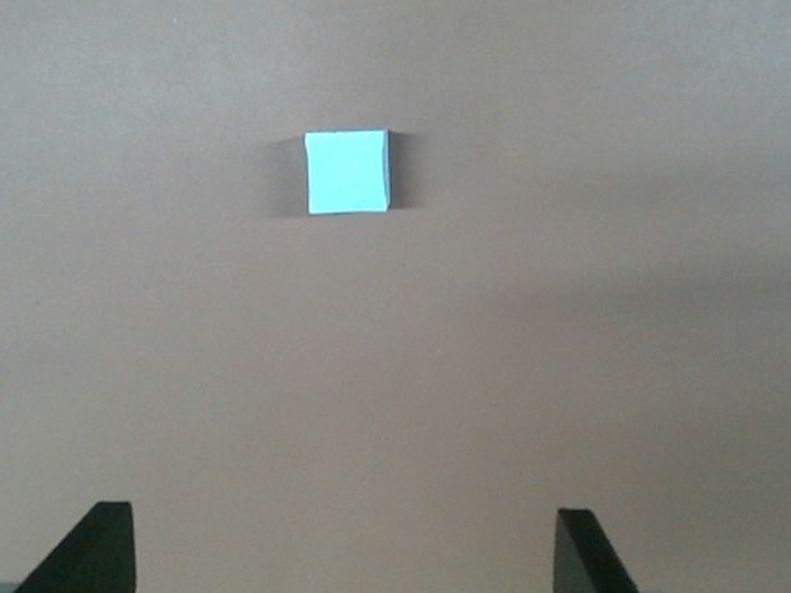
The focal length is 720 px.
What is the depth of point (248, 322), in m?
0.62
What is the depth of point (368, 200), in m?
0.53
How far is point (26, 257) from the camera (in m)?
0.61
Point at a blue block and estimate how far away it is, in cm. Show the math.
Position in the image: (350, 172)
Opposite edges: (306, 174), (391, 170)
Apparent size = sqrt((391 - 306)^2 + (174 - 170)^2) = 85 px
Real size: about 6.3 cm
Distance from the camera = focal length * real size / apparent size = 720 * 6.3 / 85 = 53.4 cm
